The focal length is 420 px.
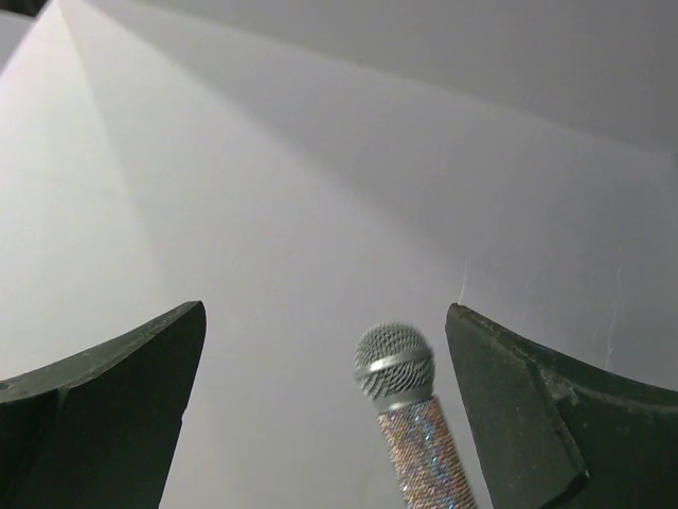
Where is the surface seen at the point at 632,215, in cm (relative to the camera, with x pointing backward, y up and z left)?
(-57.9, 5.9, -42.7)

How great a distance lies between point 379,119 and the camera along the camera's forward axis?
0.57 metres

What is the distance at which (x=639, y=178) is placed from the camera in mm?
607

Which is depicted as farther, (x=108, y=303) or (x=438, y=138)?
(x=438, y=138)

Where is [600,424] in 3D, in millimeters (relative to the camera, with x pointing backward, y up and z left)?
(-65, -27, -43)

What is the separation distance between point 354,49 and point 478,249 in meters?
0.34

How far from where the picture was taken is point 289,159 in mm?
527

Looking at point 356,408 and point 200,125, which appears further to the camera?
point 200,125

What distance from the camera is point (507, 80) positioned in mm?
585

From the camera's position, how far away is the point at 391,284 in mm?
487

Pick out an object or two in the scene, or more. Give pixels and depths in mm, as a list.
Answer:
- microphone [410,425]: 230 mm

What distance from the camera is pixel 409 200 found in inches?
20.94

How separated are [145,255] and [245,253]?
109 millimetres

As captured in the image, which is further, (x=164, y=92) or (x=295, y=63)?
(x=295, y=63)

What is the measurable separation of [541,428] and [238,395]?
381 mm

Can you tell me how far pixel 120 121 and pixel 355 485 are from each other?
499 mm

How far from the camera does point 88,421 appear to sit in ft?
0.25

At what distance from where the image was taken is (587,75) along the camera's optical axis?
0.55 m
